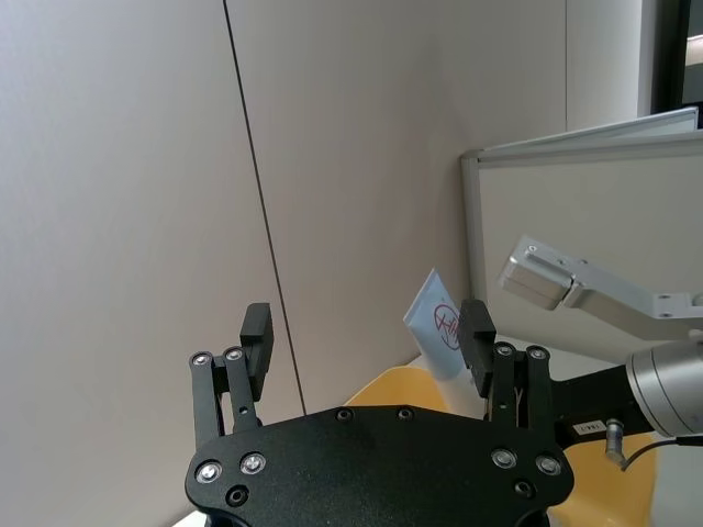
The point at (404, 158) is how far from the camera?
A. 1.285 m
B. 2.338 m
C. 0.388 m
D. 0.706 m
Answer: D.
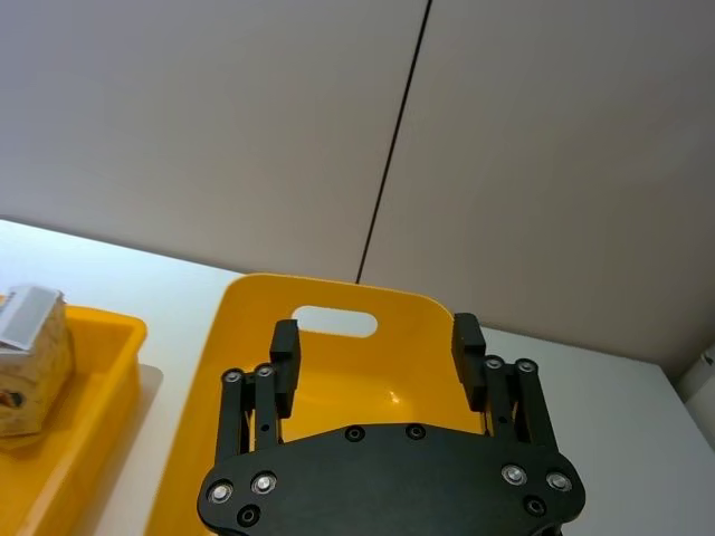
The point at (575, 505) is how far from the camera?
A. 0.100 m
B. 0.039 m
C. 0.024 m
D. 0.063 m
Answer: A.
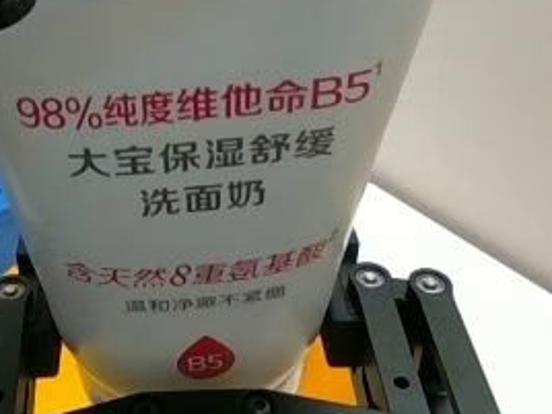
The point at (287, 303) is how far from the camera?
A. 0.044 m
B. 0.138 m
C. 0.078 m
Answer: B.
